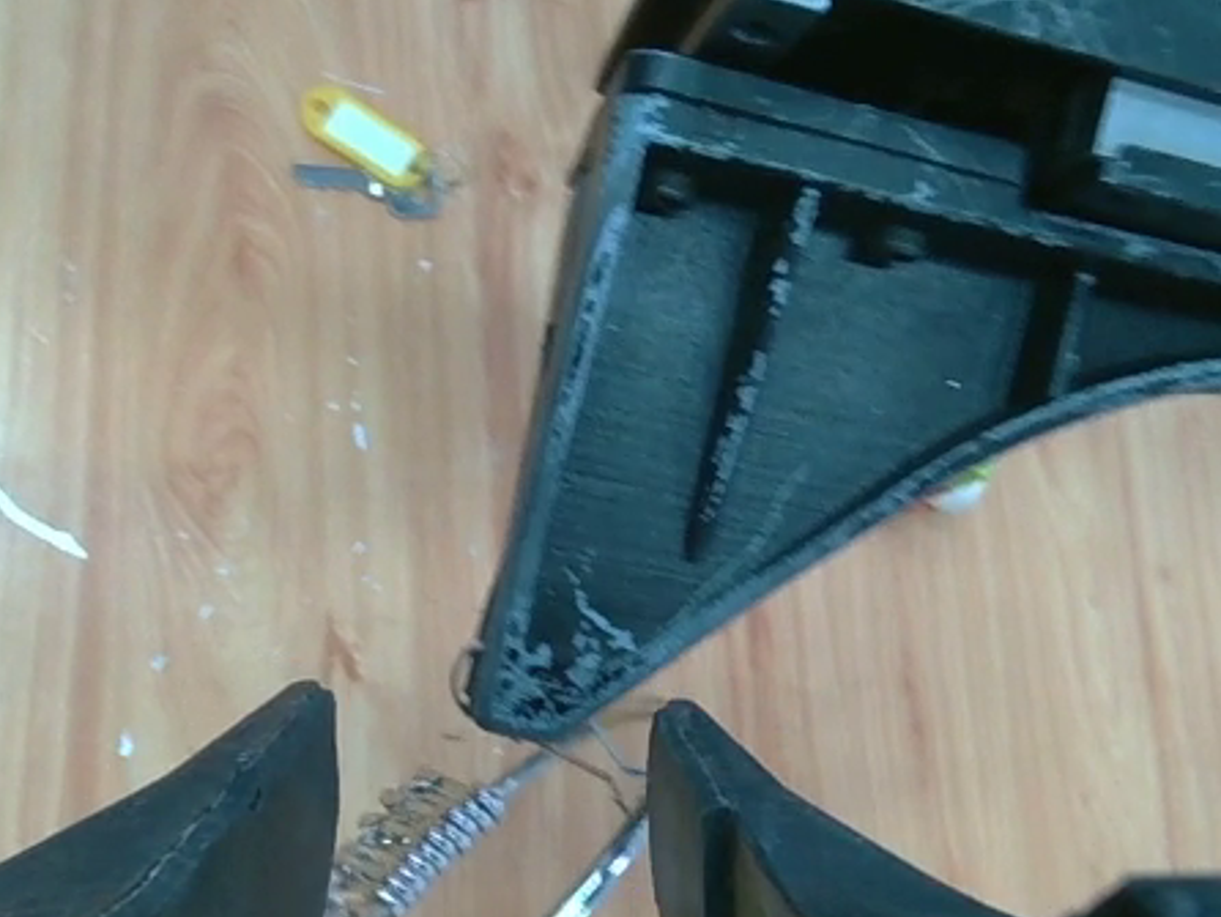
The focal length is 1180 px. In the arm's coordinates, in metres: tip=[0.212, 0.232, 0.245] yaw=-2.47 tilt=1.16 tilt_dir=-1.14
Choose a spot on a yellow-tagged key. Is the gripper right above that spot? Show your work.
Yellow-tagged key: at (349, 127)
Spot straight below the gripper: (471, 720)
Offset right in the image ≈ 0.047 m (measured in the arm's xy plane; from this camera angle, the point appears left of the landing spot)
Offset up in the image ≈ 0.231 m
Image right, in the arm's axes = (cos(yaw), sin(yaw)) = (cos(-2.47), sin(-2.47)) = (-0.783, -0.622)
Image up, in the arm's axes = (-sin(yaw), cos(yaw)) = (0.622, -0.783)
Move = offset right · image right + offset up · image up = 0.047 · (-0.783, -0.622) + 0.231 · (0.622, -0.783) = (0.107, -0.210) m
Target = tip + move = (0.212, 0.232) + (0.107, -0.210) = (0.319, 0.022) m
Distance to move = √(0.107² + (-0.210)²) = 0.236 m
Lined up (within 0.02 m)? 0.236 ≥ 0.02, so no
